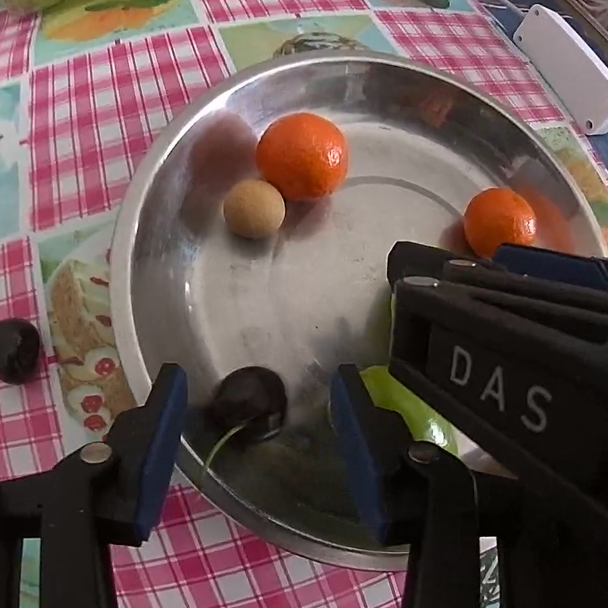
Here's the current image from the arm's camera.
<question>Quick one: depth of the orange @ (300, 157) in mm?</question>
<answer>In this image, the depth of the orange @ (300, 157) is roughly 165 millimetres.</answer>
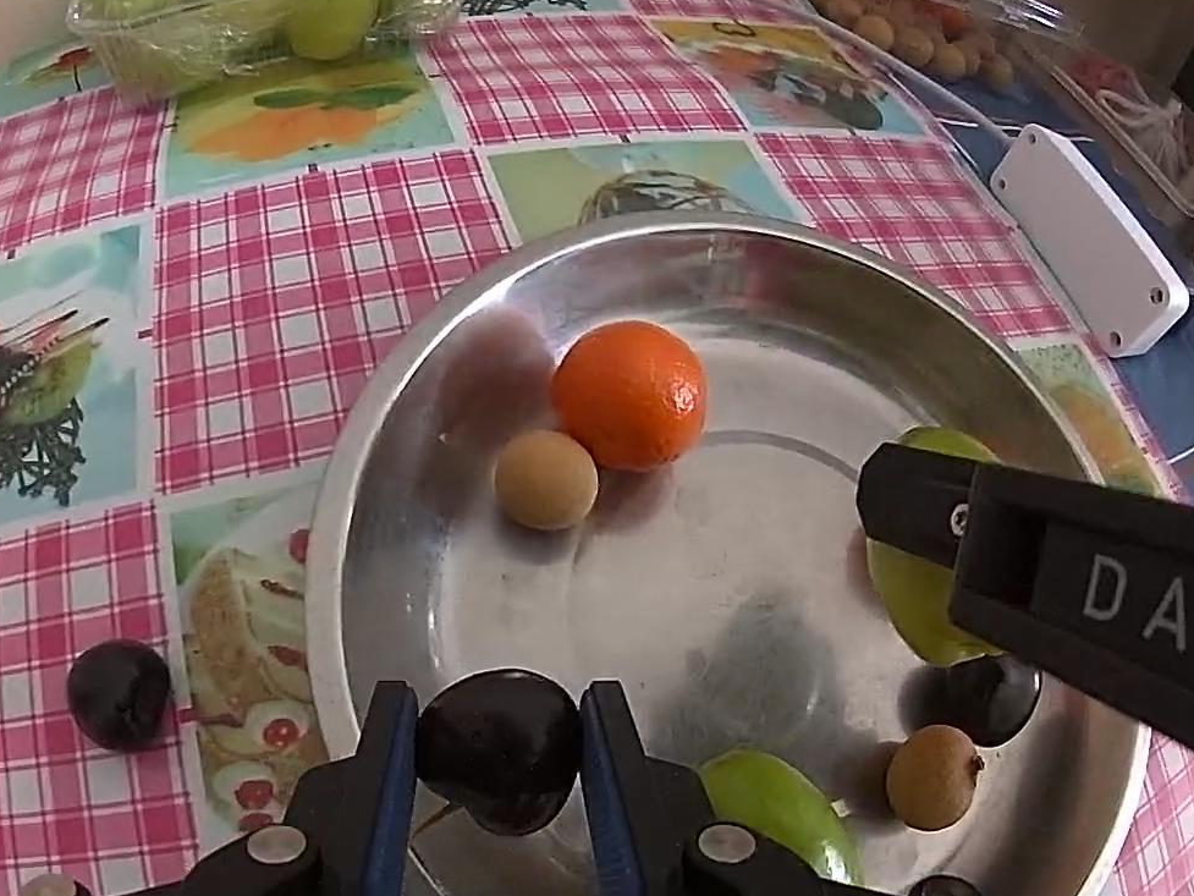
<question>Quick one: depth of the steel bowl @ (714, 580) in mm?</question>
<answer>In this image, the depth of the steel bowl @ (714, 580) is roughly 194 millimetres.</answer>
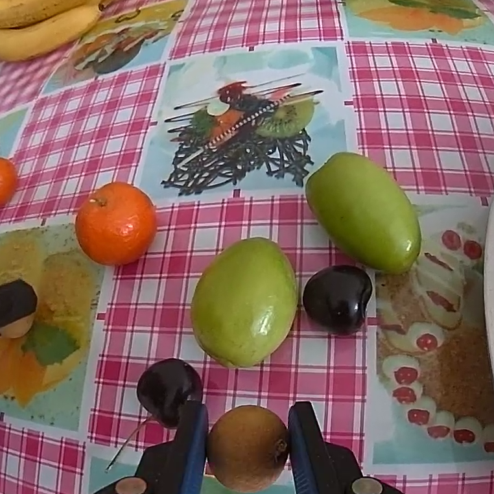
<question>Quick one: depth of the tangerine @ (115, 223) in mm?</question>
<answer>In this image, the depth of the tangerine @ (115, 223) is roughly 168 millimetres.</answer>
